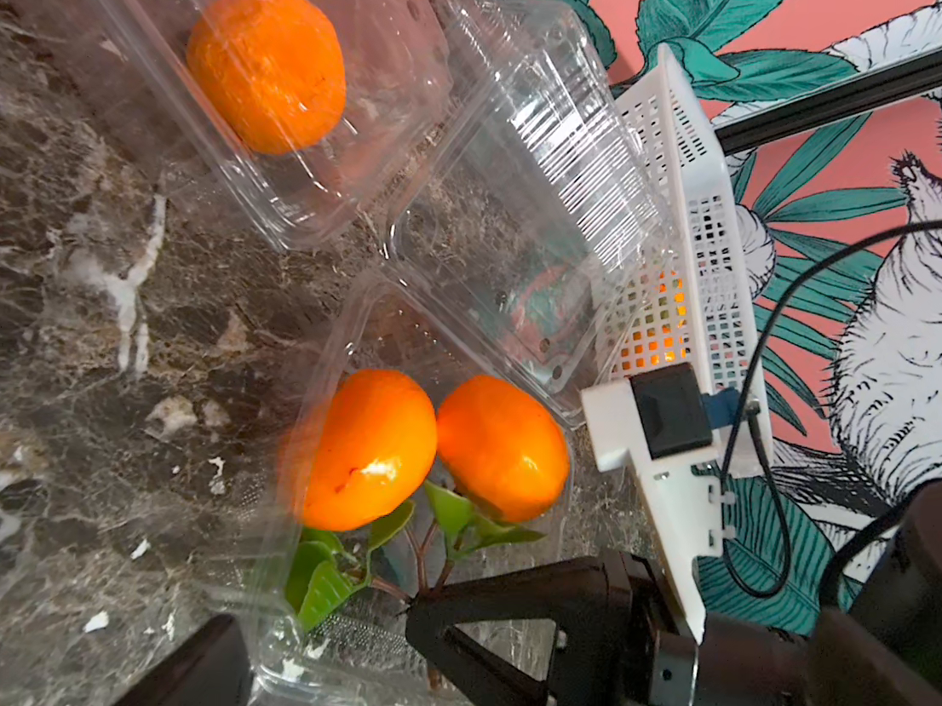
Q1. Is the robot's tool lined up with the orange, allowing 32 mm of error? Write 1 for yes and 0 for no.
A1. 0

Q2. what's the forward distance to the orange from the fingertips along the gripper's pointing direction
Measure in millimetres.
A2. 109 mm

